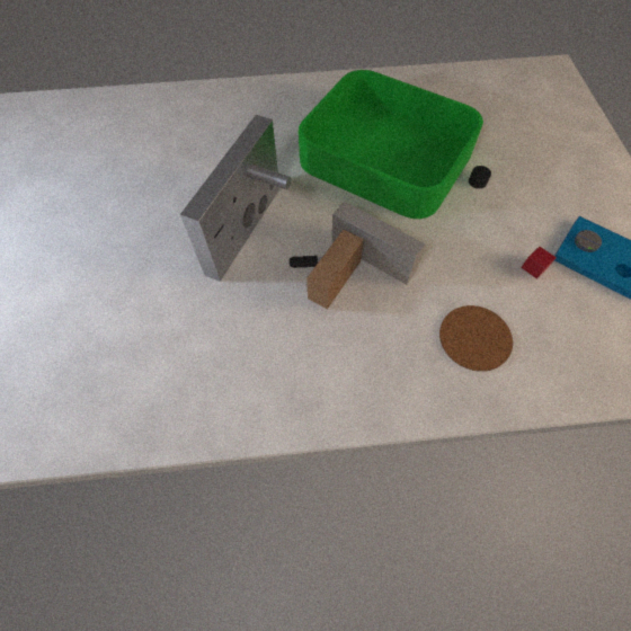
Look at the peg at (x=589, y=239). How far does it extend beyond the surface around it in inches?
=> 0.3
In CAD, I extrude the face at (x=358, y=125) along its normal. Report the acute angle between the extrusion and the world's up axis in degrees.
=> 0
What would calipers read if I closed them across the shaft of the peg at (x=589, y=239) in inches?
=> 1.3
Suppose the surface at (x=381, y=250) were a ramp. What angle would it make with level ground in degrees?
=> 90
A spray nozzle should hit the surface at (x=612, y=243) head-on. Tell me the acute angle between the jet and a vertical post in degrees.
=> 0
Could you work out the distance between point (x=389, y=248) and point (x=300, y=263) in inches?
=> 4.9
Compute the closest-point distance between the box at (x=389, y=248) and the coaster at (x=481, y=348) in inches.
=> 2.7
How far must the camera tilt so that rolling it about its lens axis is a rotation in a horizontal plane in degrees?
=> 28
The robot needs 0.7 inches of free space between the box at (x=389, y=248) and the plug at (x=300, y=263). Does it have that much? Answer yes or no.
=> yes
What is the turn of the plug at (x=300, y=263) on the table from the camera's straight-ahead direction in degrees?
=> 87
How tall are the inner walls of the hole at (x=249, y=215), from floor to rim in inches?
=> 0.5
